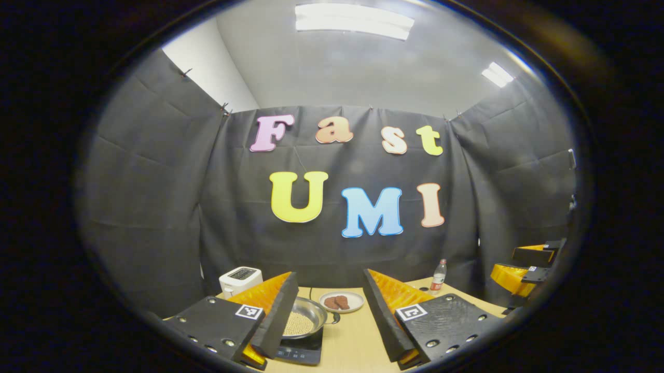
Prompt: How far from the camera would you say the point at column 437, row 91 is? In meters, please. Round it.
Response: 1.75 m.

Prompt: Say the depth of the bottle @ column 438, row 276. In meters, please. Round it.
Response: 0.58 m.

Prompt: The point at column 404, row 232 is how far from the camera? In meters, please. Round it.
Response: 0.93 m.

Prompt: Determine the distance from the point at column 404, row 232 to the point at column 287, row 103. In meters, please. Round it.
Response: 2.81 m.

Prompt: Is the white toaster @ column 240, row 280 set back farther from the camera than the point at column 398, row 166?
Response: No.

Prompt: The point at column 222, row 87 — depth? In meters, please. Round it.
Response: 1.36 m.

